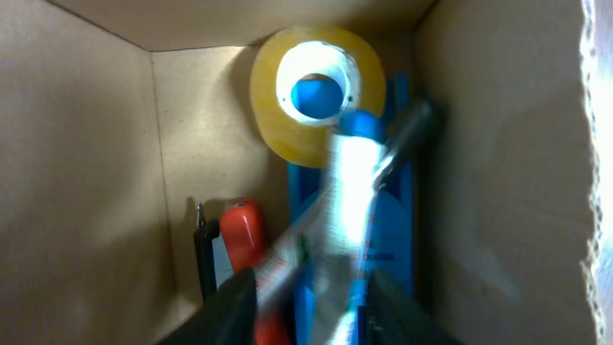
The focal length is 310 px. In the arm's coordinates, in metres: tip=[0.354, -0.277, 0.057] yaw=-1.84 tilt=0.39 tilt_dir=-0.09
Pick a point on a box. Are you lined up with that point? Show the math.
Box: at (130, 139)
Going straight down, the gripper lands at: (307, 272)
Gap right in the image: about -0.082 m
Gap up in the image: about 0.045 m
Image right, in the arm's axes = (cos(yaw), sin(yaw)) = (cos(-1.84), sin(-1.84)) = (-0.266, -0.964)
Image up, in the arm's axes = (-sin(yaw), cos(yaw)) = (0.964, -0.266)
Move = gap right * image right + gap up * image up = -0.082 * (-0.266, -0.964) + 0.045 * (0.964, -0.266) = (0.065, 0.067) m
New position = tip + move = (0.354, -0.277) + (0.065, 0.067) = (0.419, -0.210) m
Length of the move = sqrt(0.065^2 + 0.067^2) = 0.093 m
Lined up (within 0.02 m)? 0.093 >= 0.02, so no
